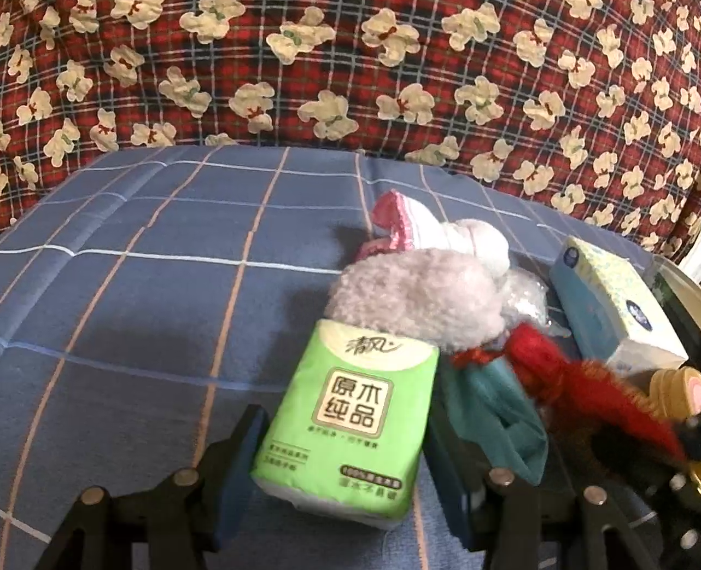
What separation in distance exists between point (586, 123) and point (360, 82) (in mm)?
366

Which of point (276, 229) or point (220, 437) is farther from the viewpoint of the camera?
point (276, 229)

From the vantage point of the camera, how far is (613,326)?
174 millimetres

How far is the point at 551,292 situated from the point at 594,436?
0.607 ft

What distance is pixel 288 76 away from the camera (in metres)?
0.342

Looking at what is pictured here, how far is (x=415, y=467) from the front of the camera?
0.288 feet

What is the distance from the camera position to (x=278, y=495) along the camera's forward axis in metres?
0.088

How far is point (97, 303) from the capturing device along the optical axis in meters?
0.159

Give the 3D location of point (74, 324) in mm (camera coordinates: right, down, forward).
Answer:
(-159, 17, 143)

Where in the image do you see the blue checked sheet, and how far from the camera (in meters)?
[107,309], 0.158 meters

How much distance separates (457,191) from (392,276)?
1.039 feet

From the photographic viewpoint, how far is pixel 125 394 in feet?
0.401

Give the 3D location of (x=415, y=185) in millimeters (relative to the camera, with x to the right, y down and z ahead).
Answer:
(76, -119, 380)

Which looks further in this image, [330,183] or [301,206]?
[330,183]

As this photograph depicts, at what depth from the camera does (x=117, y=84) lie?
12.28 inches

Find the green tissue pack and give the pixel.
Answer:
(347, 423)

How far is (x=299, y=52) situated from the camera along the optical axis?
321 mm

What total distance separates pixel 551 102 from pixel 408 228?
40.7cm

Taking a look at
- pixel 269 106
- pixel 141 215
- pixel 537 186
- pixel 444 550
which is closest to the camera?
pixel 444 550
